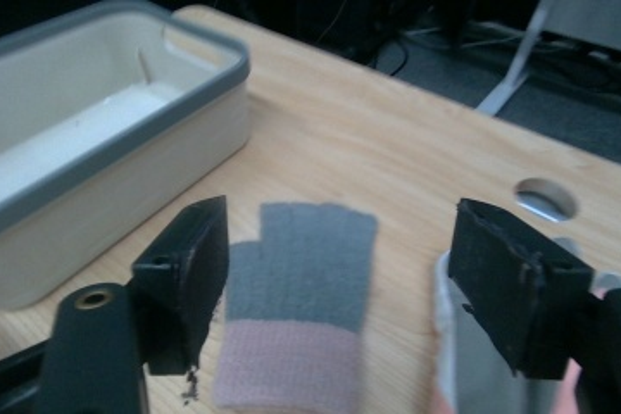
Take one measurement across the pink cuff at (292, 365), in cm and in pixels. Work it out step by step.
Real size ≈ 8.2 cm
Edges: (219, 362), (357, 369)
Size in pixels = √((357 − 219)² + (369 − 362)²) = 138 px
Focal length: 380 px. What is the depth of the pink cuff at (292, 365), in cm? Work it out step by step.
Distance = focal length × real size ÷ size in pixels = 380 × 8.2 ÷ 138 = 22.6 cm
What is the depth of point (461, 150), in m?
0.357
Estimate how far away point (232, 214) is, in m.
0.307
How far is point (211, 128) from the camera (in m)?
0.303
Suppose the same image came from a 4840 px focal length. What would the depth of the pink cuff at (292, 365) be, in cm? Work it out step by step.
Distance = focal length × real size ÷ size in pixels = 4840 × 8.2 ÷ 138 = 287.6 cm
